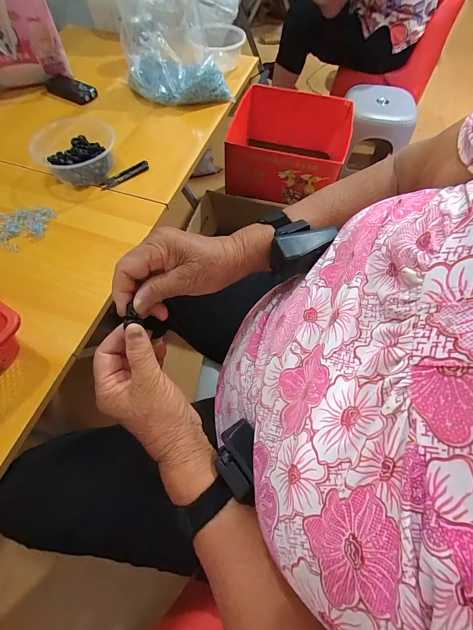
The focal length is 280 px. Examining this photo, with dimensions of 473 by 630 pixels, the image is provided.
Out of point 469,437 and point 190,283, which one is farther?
point 190,283

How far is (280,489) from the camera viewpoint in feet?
0.553

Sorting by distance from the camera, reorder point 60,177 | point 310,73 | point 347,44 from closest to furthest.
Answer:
point 60,177 → point 347,44 → point 310,73

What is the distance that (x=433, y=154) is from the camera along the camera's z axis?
236mm

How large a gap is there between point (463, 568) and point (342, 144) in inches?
48.65

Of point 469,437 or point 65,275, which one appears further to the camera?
point 65,275

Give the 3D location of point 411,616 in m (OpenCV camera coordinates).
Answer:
(0.069, 0.119, 0.112)

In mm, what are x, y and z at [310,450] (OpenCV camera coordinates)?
(42, 77, 162)

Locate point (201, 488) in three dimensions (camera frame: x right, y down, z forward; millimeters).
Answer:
(-28, 139, 227)

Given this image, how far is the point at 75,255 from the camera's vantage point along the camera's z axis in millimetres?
458

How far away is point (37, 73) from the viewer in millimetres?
636

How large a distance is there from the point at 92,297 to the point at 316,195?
341 mm

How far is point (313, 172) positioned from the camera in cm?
84.0

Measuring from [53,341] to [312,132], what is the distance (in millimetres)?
1096

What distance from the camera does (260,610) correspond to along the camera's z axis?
18.9 cm

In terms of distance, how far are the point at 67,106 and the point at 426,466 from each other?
870 millimetres

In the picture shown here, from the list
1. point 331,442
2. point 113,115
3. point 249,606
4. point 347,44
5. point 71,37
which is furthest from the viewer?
point 347,44

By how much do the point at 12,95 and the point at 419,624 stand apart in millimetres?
998

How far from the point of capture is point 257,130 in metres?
1.059

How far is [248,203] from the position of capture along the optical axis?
3.059 ft

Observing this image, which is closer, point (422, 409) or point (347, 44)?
point (422, 409)

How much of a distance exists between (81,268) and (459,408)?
0.484m

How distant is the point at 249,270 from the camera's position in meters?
0.290
